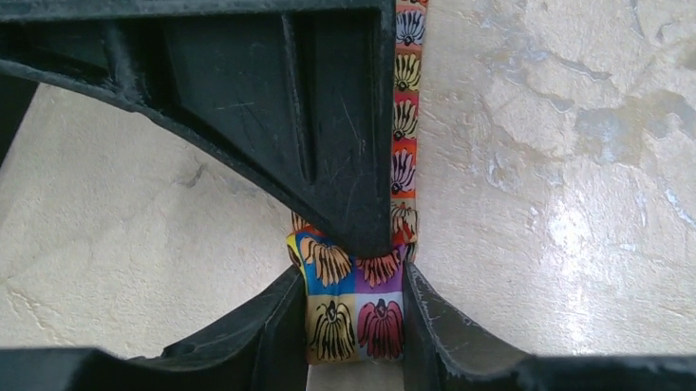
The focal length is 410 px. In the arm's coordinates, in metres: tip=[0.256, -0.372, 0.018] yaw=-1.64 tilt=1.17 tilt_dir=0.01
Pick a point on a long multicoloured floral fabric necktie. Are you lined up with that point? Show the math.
Long multicoloured floral fabric necktie: pixel (353, 286)
Going straight down, the gripper lands at: (362, 274)
Gap right in the picture: about 0.003 m
Gap up in the picture: about -0.008 m
Picture right, in the arm's axes = (cos(yaw), sin(yaw)) = (cos(-1.64), sin(-1.64)) = (-0.069, -0.998)
Picture up, in the arm's axes = (-sin(yaw), cos(yaw)) = (0.998, -0.069)
Move = gap right * picture right + gap up * picture up = 0.003 * (-0.069, -0.998) + (-0.008) * (0.998, -0.069) = (-0.008, -0.002) m
New position = tip + move = (0.256, -0.372) + (-0.008, -0.002) = (0.248, -0.374) m
Length of the move = sqrt((-0.008)^2 + (-0.002)^2) = 0.008 m
Lined up (within 0.02 m)? 0.008 < 0.02, so yes
